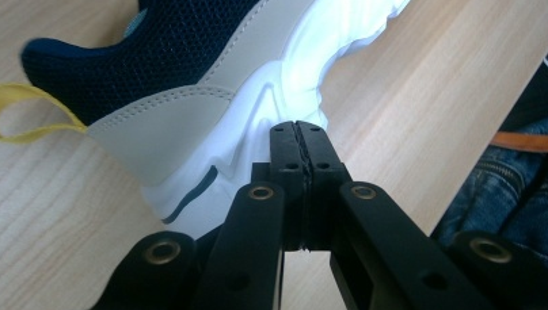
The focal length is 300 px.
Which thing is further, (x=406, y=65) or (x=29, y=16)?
(x=406, y=65)

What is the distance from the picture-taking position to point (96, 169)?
0.169 meters

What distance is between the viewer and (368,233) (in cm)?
6.3

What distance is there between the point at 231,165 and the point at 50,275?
124 mm

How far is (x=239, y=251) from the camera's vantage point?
0.194 ft

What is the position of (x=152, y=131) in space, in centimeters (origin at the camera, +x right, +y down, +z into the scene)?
(-5.0, -1.0, 12.2)

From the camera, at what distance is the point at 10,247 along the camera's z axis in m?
0.158

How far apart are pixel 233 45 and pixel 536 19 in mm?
269

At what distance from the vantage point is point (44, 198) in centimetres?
16.3

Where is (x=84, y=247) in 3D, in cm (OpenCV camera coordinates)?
(-10.7, 5.2, 16.5)

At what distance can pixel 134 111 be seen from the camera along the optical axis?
0.130 meters

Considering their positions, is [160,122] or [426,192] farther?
[426,192]

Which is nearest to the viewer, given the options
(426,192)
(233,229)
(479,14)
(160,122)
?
(233,229)

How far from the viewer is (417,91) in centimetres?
21.7

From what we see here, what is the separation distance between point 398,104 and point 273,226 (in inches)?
7.06

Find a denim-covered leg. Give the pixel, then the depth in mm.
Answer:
(516, 195), 258 mm

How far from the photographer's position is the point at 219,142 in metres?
0.130

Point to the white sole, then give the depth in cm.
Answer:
[278,94], 13.3 cm

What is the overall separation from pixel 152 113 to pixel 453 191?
211mm
